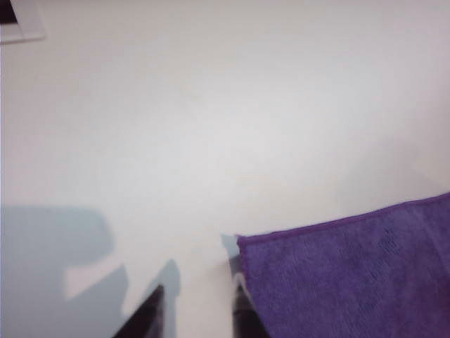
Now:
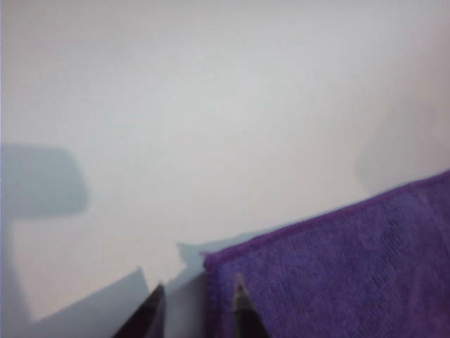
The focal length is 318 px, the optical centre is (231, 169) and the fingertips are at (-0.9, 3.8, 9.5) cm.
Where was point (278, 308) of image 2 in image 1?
[292, 286]
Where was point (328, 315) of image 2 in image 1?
[333, 296]
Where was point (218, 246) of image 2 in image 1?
[248, 232]
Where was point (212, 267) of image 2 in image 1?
[242, 245]
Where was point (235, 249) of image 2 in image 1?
[260, 237]
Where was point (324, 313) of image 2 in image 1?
[329, 294]
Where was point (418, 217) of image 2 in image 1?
[410, 227]
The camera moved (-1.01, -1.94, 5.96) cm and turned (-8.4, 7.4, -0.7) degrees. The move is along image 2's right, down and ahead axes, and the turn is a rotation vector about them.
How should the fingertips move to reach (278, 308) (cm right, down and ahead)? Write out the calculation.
Match in image 1: (292, 286)
Lens distortion: small
Without the rotation = (292, 286) rotated by (8.4, -7.4, 0.7) degrees = (247, 234)
Shift in y = 234 - 308 = -74 px
Pixels from centre = 234 - 169 = 65 px
Depth = (focal length · move down - pixels from centre · move ahead) / shift = (318 · (-1.94) - 65 · 5.96) / (-74) = (-616.92 - 387.4) / (-74) = -1004.32 / (-74) = 13.6 cm
Right of the camera = (x - centre x) · depth / focal length = (278 - 231) · 13.6 / 318 = 2.0 cm
Down from the camera = (y - centre y) · depth / focal length = (308 - 169) · 13.6 / 318 = 5.9 cm
Offset = (right, down, depth) - fingertips = (2.0, 5.9, 13.6) - (-0.9, 3.8, 9.5) = (2.9, 2.1, 4.1) cm
Between the fingers? no
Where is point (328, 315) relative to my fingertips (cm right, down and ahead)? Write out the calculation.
Match in image 1: (333, 296)
Lens distortion: small
Without the rotation = (333, 296) rotated by (8.4, -7.4, 0.7) degrees = (285, 242)
Shift in y = 242 - 315 = -73 px
Pixels from centre = 242 - 169 = 73 px
Depth = (focal length · move down - pixels from centre · move ahead) / shift = (318 · (-1.94) - 73 · 5.96) / (-73) = (-616.92 - 435.08) / (-73) = -1052 / (-73) = 14.4 cm
Right of the camera = (x - centre x) · depth / focal length = (328 - 231) · 14.4 / 318 = 4.4 cm
Down from the camera = (y - centre y) · depth / focal length = (315 - 169) · 14.4 / 318 = 6.6 cm
Offset = (right, down, depth) - fingertips = (4.4, 6.6, 14.4) - (-0.9, 3.8, 9.5) = (5.3, 2.8, 4.9) cm
Between the fingers? no
